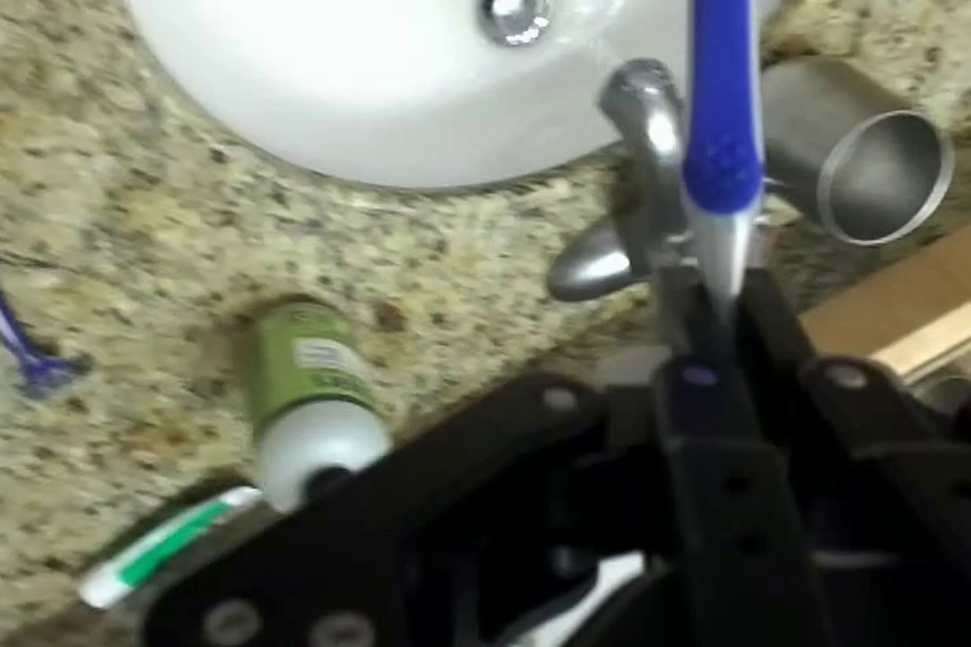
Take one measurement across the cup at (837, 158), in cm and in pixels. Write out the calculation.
Physical size ≈ 8.3 cm
Endpoints: (803, 214), (883, 87)
Size in pixels = √((883 - 803)² + (214 - 87)²) = 150 px
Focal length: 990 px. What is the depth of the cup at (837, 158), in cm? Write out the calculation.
Depth = focal length · physical size / size in pixels = 990 · 8.3 / 150 = 54.8 cm
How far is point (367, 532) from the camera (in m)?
0.095
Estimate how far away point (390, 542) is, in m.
0.093
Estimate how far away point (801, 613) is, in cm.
7.7
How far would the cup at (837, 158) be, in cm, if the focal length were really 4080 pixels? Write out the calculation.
Depth = focal length · physical size / size in pixels = 4080 · 8.3 / 150 = 225.8 cm
